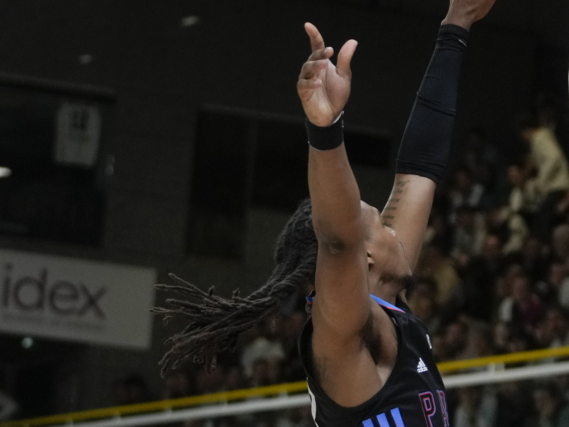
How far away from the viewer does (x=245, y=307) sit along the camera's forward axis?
5.02 metres

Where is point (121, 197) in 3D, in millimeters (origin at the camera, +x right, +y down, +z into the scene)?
(-1762, -179, 21973)

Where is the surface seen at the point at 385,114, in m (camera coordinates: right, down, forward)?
(1.13, -1.11, 22.52)

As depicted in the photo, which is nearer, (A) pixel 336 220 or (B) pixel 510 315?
(A) pixel 336 220

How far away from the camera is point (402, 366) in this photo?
16.1ft

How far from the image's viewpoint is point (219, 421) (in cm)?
1493

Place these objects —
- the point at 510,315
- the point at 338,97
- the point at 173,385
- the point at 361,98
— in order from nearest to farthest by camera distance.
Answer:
the point at 338,97 → the point at 510,315 → the point at 173,385 → the point at 361,98

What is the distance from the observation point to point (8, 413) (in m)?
20.9

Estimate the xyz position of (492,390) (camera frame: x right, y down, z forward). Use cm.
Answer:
(126, 108, 1225)

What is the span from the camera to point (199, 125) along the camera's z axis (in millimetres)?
22445

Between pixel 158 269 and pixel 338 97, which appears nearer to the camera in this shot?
pixel 338 97

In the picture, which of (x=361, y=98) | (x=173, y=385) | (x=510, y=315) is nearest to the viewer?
(x=510, y=315)

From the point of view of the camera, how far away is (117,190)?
21990mm

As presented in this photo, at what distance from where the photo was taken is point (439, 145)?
5.60m

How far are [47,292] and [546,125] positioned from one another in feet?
20.5

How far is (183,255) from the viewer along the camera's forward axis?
22.1 metres

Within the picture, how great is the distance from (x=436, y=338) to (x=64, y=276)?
663 centimetres

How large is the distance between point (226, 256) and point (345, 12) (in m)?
3.08

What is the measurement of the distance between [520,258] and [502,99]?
6.64 metres

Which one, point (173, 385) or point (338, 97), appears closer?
point (338, 97)

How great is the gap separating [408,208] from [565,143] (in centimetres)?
1383

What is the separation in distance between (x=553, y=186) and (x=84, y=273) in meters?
6.51

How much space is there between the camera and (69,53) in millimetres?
21952
